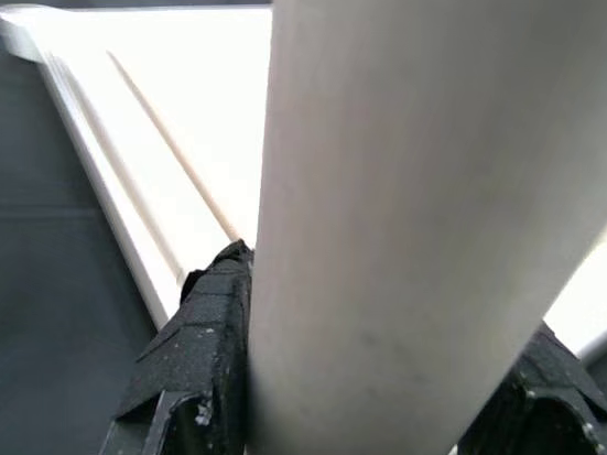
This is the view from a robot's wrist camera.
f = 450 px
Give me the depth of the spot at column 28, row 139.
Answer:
30.5cm
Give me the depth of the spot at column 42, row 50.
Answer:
34.7cm
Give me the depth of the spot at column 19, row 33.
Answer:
36.9cm
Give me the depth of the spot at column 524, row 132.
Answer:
4.5cm
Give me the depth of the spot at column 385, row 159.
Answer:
4.8cm
